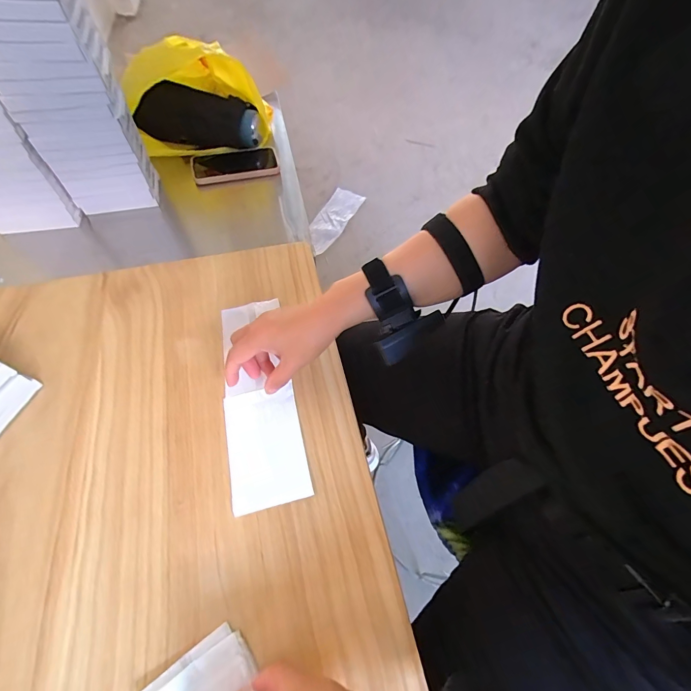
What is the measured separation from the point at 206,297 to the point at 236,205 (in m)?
0.334

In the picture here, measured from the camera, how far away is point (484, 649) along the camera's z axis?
11.99 inches

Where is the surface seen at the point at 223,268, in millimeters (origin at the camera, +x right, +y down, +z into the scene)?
(-178, -113, 506)

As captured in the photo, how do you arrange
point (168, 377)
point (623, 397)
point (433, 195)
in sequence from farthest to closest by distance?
point (433, 195)
point (168, 377)
point (623, 397)

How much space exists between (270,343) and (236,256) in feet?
0.785

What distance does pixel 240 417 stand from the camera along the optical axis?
39.4cm

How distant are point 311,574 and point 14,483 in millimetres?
311

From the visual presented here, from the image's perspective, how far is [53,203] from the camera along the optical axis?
1.905ft

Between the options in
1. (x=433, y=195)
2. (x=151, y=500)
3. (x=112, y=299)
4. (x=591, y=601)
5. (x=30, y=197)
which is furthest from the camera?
(x=433, y=195)

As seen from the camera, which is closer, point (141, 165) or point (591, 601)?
point (591, 601)

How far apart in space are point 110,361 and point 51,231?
1.254 ft

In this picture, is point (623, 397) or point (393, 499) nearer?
point (623, 397)

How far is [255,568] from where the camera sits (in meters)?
0.319

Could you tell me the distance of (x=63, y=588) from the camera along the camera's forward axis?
308mm

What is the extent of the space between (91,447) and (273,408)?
0.624 feet

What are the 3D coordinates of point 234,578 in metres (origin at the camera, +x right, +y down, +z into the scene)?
(-0.100, 0.209, 0.315)

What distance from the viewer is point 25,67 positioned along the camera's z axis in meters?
0.434

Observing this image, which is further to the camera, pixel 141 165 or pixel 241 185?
pixel 241 185

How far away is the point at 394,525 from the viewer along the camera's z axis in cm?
83.9

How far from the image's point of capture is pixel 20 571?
1.029 ft

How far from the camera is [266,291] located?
0.490 metres

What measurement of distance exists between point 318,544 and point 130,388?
0.271 meters

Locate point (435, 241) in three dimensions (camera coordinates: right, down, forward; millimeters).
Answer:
(82, -95, 321)
